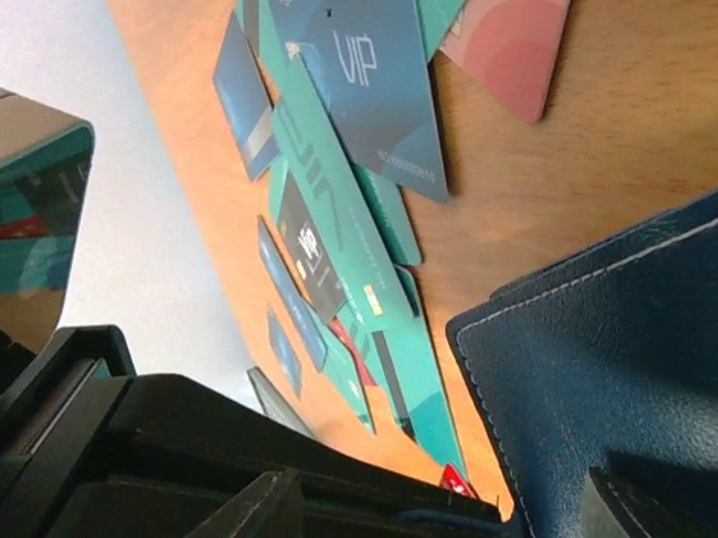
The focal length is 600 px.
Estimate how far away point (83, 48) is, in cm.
61.0
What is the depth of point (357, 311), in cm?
22.0
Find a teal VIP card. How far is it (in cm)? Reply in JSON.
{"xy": [343, 226], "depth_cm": 19.5}
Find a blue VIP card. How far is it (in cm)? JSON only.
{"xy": [238, 83], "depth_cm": 25.3}
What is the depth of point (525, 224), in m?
0.11
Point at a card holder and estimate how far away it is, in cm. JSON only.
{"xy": [673, 357], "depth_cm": 7.5}
